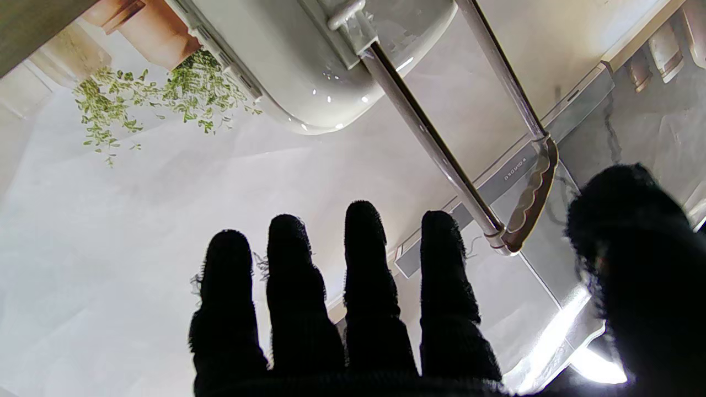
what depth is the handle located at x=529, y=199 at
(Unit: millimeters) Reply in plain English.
249mm, roughly.
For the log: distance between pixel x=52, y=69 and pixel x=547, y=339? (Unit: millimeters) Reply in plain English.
That's roughly 1031mm.
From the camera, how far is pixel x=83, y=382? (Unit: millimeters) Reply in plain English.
The camera is 484mm from pixel x=83, y=382.
